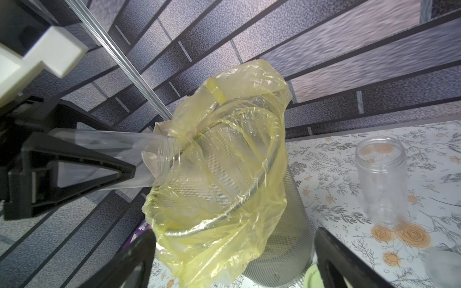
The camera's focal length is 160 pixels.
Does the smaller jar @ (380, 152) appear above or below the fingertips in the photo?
Above.
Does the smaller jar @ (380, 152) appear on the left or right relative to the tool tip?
Right.
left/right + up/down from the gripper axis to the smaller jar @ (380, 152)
0.207 m right, 0.022 m down.
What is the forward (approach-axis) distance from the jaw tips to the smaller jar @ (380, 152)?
0.139 m.
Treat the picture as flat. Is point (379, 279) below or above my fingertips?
Below.
